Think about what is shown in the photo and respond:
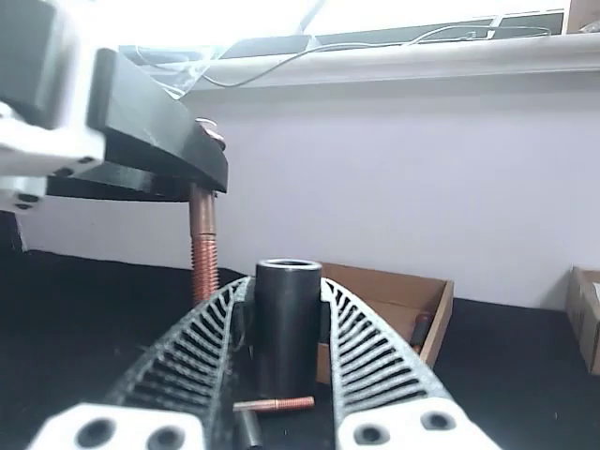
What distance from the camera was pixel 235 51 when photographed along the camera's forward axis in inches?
19.11

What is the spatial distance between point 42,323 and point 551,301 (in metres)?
0.577

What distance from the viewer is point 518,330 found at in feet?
1.397

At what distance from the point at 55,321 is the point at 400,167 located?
17.51 inches

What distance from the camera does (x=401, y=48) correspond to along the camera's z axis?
409mm

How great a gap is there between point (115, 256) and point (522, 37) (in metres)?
0.606

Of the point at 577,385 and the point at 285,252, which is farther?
the point at 285,252

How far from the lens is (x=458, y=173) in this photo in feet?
1.476

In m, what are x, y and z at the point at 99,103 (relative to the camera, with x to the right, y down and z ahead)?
(-0.052, -0.030, 0.113)

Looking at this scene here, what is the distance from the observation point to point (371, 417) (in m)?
0.078

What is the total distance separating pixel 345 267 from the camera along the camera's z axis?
51.3 centimetres

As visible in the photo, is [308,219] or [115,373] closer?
[115,373]

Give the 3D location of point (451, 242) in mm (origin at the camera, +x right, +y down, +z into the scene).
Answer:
(171, 27, 475)

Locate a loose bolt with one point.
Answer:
(274, 405)

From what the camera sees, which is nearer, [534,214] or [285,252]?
[534,214]

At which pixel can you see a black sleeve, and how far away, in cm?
[288, 319], 12.3 cm

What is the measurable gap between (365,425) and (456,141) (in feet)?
1.348

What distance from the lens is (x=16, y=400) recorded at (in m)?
0.380

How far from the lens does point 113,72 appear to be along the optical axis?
0.377 ft
